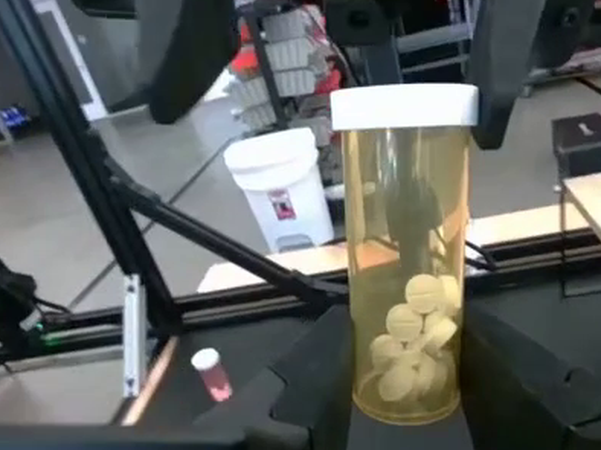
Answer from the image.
If you covered the half of the photo that doesn't show the white cap at (x=400, y=106), which half would stay visible, left or right?
right

Which side border of the image, right or left, has more space between it and the white cap at (x=400, y=106)?
left

